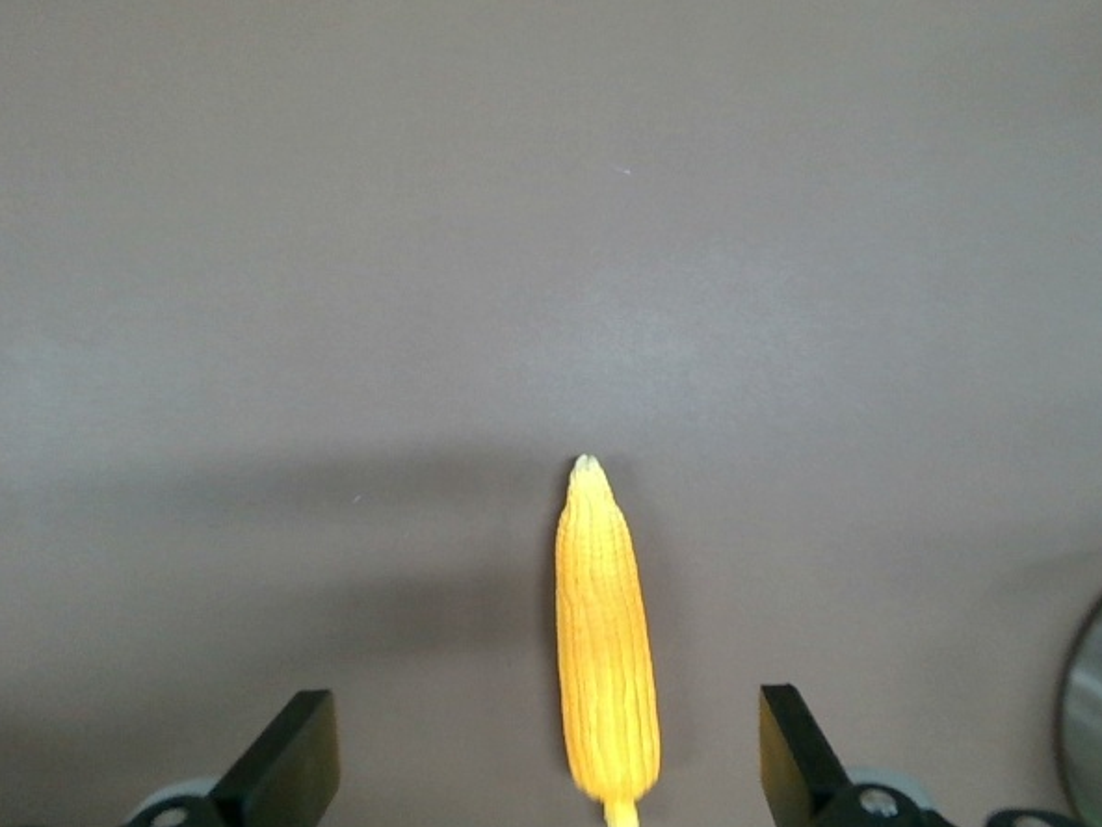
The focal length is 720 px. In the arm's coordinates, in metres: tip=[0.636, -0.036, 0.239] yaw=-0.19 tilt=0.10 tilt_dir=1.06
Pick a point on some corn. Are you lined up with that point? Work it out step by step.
Corn: pixel (606, 673)
Spot straight below the gripper: (560, 540)
Gap right in the image: about 0.023 m
Gap up in the image: about -0.065 m
Image right, in the arm's axes = (cos(yaw), sin(yaw)) = (cos(-0.19), sin(-0.19)) = (0.982, -0.189)
Image up, in the arm's axes = (-sin(yaw), cos(yaw)) = (0.189, 0.982)
Move = gap right * image right + gap up * image up = 0.023 * (0.982, -0.189) + (-0.065) * (0.189, 0.982) = (0.010, -0.068) m
Goal = tip + move = (0.636, -0.036) + (0.010, -0.068) = (0.646, -0.104) m
Distance to move = sqrt(0.010^2 + (-0.068)^2) = 0.069 m
Lined up (within 0.02 m)? 0.069 >= 0.02, so no
